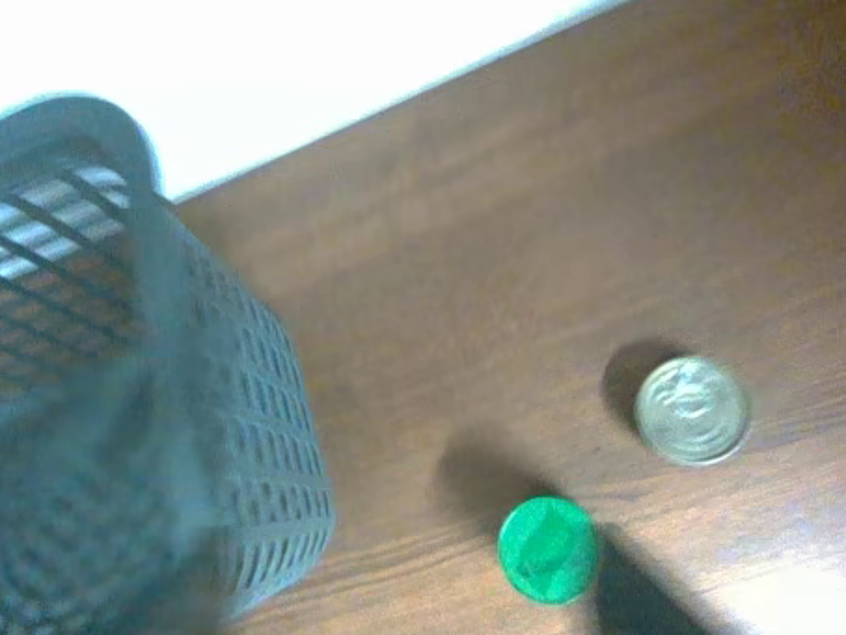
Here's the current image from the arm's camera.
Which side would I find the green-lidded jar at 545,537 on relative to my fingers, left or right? right
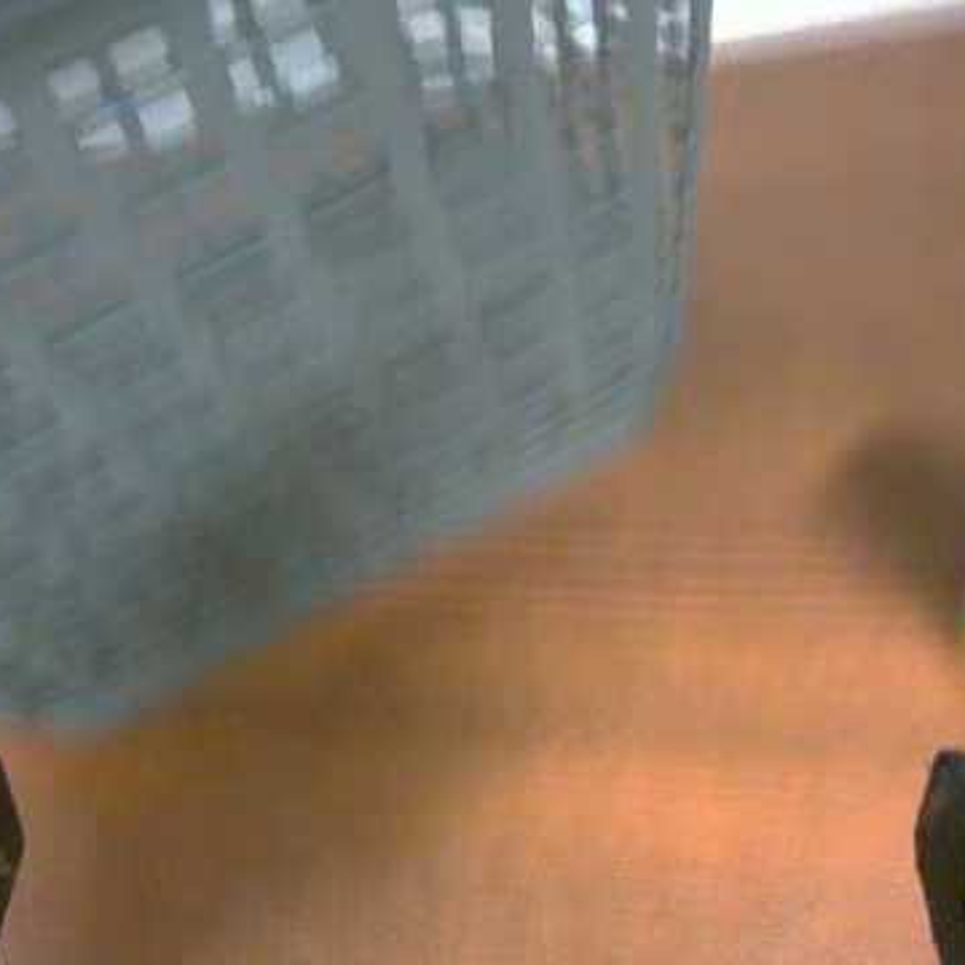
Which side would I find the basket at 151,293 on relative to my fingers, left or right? left
